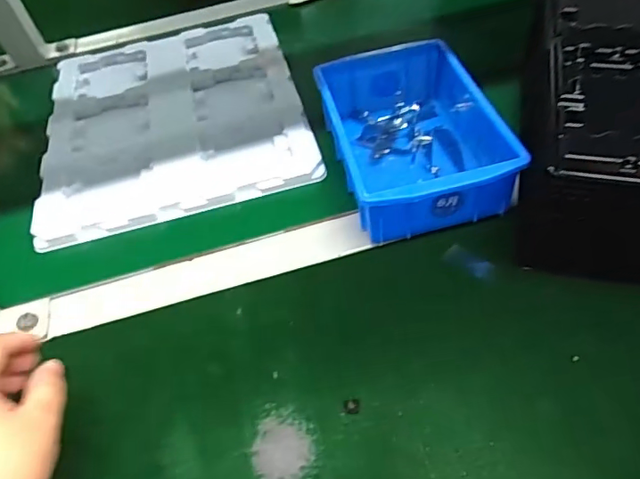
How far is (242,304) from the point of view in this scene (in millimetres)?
408

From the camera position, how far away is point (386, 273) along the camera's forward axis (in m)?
0.42

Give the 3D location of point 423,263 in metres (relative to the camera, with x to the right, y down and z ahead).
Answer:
(0.087, 0.021, 0.428)

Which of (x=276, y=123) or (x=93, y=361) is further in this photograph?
(x=276, y=123)

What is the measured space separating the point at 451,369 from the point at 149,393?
0.22 metres

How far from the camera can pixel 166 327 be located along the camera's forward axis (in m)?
0.40

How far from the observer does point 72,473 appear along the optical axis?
33.5cm

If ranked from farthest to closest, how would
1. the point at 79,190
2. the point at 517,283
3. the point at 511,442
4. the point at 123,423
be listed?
the point at 79,190 > the point at 517,283 > the point at 123,423 > the point at 511,442

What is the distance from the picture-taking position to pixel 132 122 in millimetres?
572

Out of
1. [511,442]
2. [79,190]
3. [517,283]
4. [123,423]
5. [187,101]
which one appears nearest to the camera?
[511,442]

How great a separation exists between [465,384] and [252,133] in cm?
32.8

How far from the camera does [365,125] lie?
524mm

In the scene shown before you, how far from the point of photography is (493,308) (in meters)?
0.39

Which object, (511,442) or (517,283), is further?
(517,283)

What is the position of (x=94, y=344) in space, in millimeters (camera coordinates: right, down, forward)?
(-173, 80, 392)

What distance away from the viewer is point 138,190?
50.1 centimetres

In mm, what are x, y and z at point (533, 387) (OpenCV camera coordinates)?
(144, 100, 343)

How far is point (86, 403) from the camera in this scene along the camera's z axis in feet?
1.19

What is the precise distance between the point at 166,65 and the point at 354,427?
50.7 centimetres

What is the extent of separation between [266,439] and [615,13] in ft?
1.65

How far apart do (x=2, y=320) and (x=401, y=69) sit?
43.2 cm

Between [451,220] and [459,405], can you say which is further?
[451,220]

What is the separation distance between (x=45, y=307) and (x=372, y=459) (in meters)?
0.30
